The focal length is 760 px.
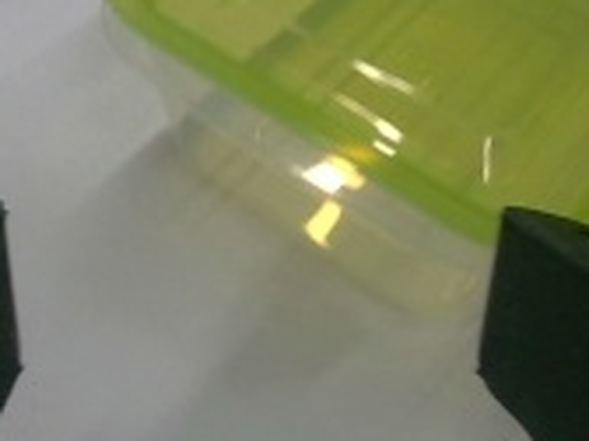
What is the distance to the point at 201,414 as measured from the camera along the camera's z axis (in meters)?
0.153

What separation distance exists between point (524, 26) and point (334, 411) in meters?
0.137

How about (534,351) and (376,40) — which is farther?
(376,40)

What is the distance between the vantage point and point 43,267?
0.167 m

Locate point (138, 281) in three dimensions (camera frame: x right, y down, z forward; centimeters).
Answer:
(-3.5, 1.4, 16.9)

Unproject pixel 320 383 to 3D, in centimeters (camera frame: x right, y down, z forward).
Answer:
(0.5, 3.5, 16.2)

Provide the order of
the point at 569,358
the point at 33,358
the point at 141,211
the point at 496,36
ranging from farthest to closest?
the point at 496,36
the point at 141,211
the point at 33,358
the point at 569,358

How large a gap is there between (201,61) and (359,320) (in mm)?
68

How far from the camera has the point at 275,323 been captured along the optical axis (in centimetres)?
16.8

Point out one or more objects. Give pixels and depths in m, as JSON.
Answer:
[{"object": "container", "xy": [475, 15], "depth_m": 0.236}]

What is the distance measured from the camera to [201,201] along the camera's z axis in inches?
7.28

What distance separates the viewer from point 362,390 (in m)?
0.162

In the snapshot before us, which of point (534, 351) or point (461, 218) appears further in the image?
point (461, 218)

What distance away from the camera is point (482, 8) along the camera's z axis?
23.9cm

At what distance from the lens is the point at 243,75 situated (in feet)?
0.465

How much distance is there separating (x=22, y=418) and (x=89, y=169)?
6.6 cm

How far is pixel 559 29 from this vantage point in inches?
9.36

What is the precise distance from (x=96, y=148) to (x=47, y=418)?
72 millimetres
